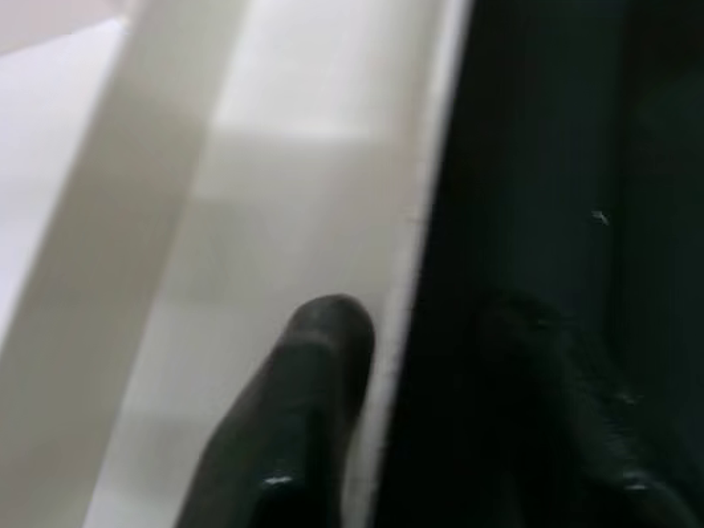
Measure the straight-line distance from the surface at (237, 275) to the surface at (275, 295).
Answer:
about 1.3 cm
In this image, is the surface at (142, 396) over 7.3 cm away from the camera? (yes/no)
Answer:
yes
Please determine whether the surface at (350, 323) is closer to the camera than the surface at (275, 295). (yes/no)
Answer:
yes
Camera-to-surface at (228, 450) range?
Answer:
about 6.4 cm
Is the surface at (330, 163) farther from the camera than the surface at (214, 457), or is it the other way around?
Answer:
the surface at (330, 163)
